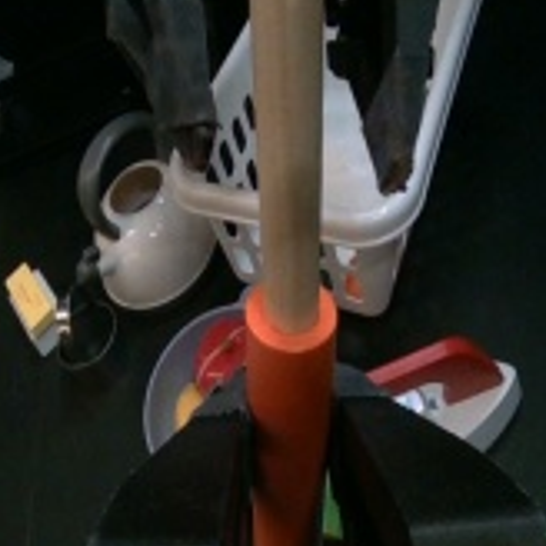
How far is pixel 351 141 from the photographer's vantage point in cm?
57.2

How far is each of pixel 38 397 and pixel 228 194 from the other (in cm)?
25.0

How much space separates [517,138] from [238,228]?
0.287m

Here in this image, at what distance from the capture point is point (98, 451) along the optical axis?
0.438m

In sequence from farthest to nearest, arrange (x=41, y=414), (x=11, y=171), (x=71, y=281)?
(x=11, y=171) > (x=71, y=281) > (x=41, y=414)

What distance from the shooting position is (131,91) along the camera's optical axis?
68.1 centimetres

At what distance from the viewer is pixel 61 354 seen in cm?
46.5

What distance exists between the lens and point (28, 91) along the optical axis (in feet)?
2.634

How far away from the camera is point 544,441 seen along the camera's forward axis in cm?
36.1

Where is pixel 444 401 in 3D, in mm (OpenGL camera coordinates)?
(122, -68, -370)

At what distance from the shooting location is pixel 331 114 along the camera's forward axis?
1.972 feet

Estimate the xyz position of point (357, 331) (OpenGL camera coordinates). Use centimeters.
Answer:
(7.1, -3.7, -44.3)

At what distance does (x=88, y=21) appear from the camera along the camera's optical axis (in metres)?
0.797

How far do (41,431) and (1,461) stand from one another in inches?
1.58

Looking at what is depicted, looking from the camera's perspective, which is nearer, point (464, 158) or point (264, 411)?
point (264, 411)

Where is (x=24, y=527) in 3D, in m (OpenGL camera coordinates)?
(-0.206, -0.158, -0.415)

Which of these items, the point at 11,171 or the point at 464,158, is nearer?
the point at 464,158

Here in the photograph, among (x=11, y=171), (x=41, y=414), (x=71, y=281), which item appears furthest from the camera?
(x=11, y=171)

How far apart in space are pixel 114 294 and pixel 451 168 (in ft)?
1.112

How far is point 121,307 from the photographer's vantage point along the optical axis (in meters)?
0.518

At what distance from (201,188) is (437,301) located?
0.679ft

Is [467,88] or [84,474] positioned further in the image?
[467,88]

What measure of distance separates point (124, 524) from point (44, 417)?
445 millimetres
